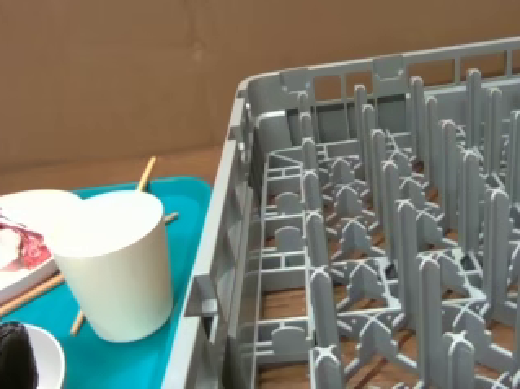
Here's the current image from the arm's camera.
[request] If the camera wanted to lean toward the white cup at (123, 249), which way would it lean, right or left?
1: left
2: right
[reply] 1
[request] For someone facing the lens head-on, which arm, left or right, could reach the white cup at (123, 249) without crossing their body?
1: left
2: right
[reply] 2
